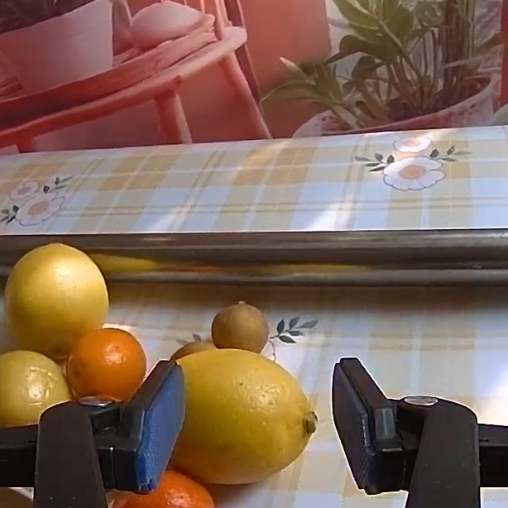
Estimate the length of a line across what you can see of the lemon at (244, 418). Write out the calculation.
Real span ~ 5.1 cm
Edges: (242, 485), (248, 351)
Apparent span = sqrt((248 - 242)**2 + (485 - 351)**2) = 134 px
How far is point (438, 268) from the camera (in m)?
0.29
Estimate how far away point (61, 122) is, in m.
0.70
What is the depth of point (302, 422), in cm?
22.0
